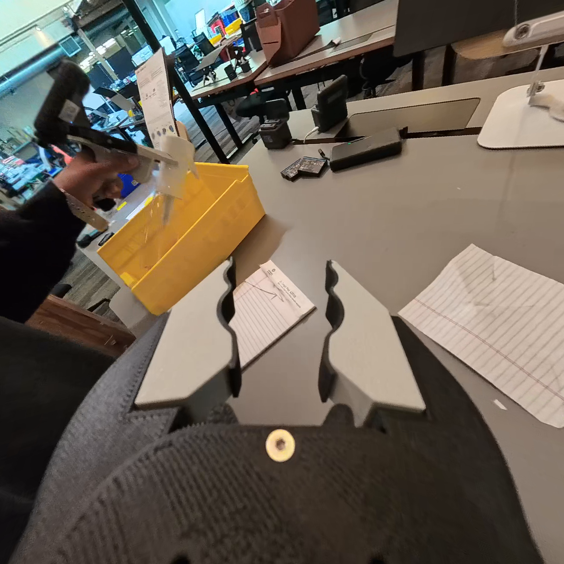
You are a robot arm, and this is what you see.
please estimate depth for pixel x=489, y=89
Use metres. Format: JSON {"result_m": 0.434}
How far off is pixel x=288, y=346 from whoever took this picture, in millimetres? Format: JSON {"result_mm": 309}
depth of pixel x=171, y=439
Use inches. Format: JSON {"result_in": 2.0}
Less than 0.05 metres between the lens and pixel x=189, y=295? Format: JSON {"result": false}
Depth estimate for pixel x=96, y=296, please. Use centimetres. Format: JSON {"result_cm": 255.7}
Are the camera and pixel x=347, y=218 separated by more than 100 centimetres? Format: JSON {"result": false}
